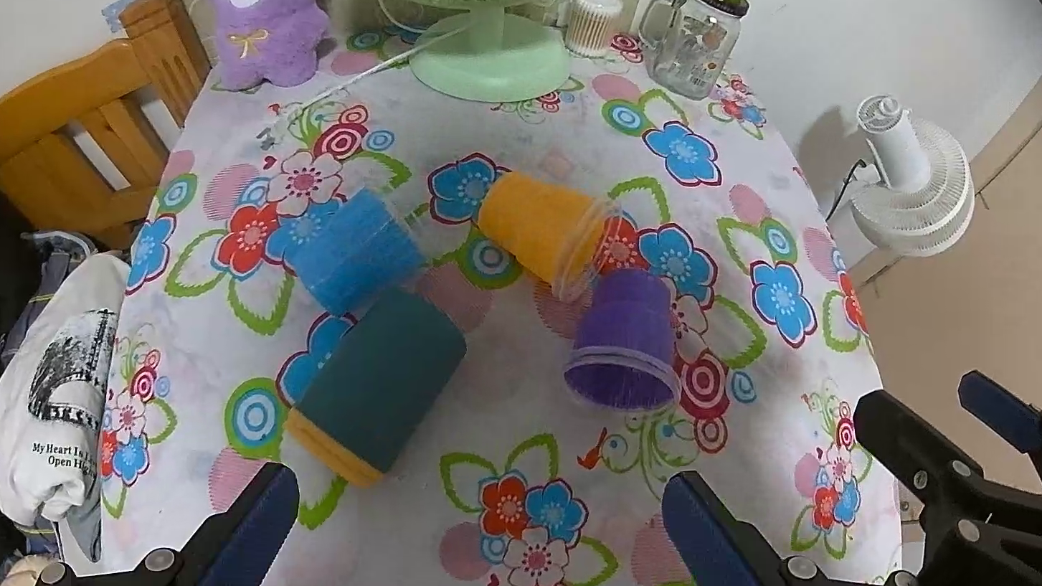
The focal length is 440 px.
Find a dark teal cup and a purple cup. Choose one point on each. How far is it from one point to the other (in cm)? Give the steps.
Dark teal cup: at (381, 386), depth ≈ 23.7 cm
Purple cup: at (624, 343), depth ≈ 23.1 cm
Difference in the image plane ≈ 13.5 cm
Depth difference = 23.7 - 23.1 = 0.6 cm
Total distance = sqrt(difference in the image plane^2 + depth difference^2) = sqrt(13.5^2 + 0.6^2) = 13.5 cm
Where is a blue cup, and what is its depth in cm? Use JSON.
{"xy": [356, 254], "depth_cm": 26.0}
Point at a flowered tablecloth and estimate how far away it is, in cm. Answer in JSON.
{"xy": [402, 566], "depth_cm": 24.9}
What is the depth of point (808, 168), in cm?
70.4
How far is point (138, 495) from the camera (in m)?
0.25
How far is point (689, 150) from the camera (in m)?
0.38
